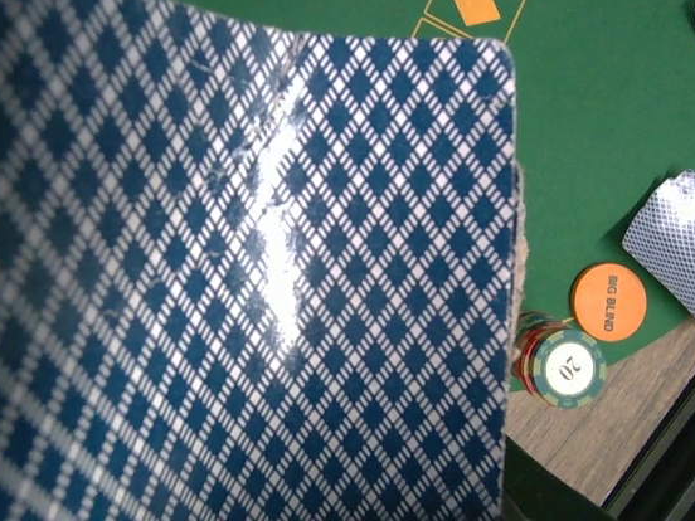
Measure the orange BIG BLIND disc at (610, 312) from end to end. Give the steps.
True size: about 4.8 cm
Edge pixels: (610, 263), (610, 340)
Size in the image = 340 - 263 = 77 px
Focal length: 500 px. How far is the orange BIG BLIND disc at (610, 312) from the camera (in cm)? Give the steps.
Distance = focal length * true size / size in the image = 500 * 4.8 / 77 = 31.2 cm
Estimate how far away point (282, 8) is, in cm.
29.8
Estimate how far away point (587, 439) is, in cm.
30.6
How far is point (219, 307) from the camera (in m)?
0.051
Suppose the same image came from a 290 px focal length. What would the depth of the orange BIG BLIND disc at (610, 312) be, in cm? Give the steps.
Distance = focal length * true size / size in the image = 290 * 4.8 / 77 = 18.1 cm
